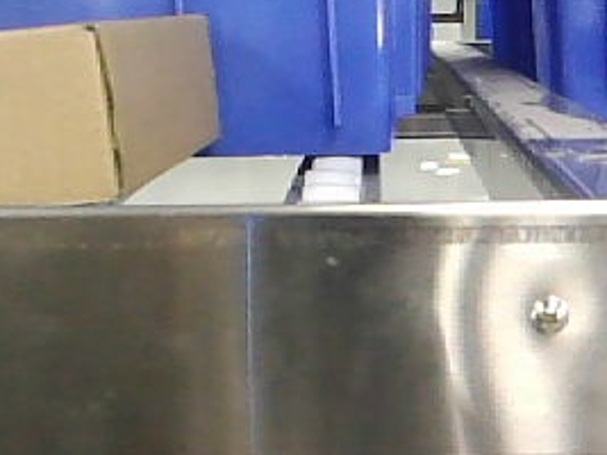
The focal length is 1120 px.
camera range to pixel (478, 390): 0.257 meters
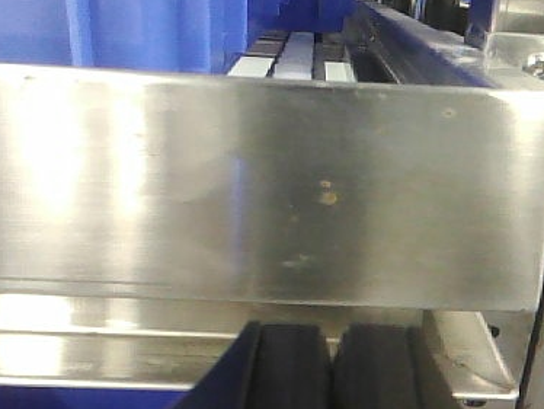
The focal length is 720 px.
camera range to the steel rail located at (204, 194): 0.187 meters
